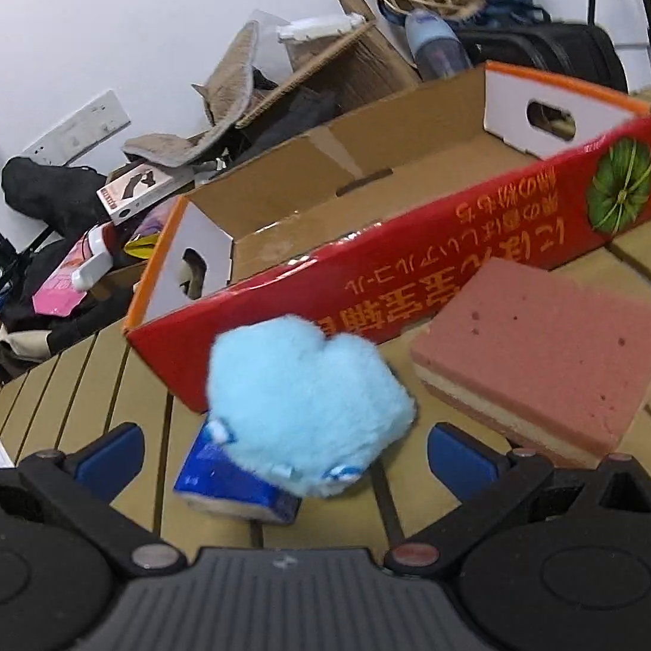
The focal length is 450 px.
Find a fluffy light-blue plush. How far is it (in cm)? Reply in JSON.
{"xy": [309, 395], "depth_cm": 16.5}
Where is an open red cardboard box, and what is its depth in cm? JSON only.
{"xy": [410, 282], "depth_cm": 22.0}
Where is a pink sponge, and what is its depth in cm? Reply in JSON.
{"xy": [547, 354], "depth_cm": 15.0}
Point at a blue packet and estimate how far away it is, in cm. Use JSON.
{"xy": [226, 491], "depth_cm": 18.1}
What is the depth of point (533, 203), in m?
0.194
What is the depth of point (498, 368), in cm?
15.7
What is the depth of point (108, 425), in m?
0.312
